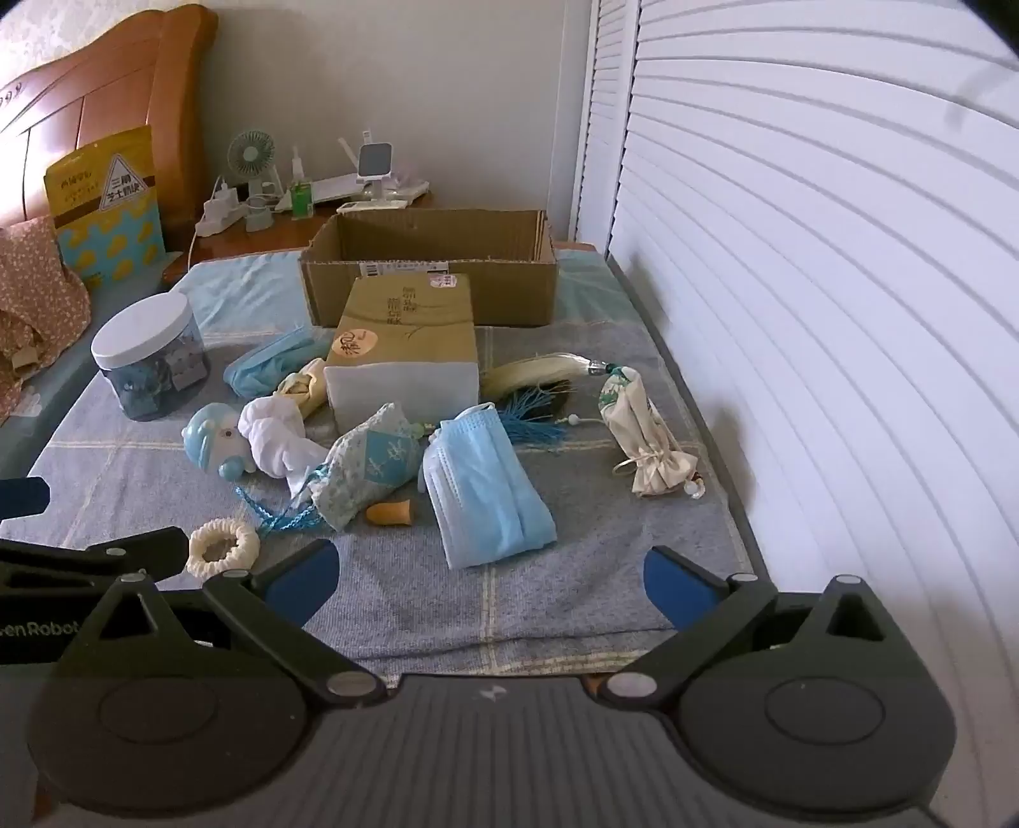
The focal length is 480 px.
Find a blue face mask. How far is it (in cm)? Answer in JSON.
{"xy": [490, 513], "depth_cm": 24.4}
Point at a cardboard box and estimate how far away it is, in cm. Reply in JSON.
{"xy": [504, 294], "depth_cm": 39.6}
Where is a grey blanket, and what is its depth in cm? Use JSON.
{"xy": [564, 607], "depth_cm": 22.6}
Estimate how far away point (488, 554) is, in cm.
24.2
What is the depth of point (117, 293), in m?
0.68
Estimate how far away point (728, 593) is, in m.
0.09
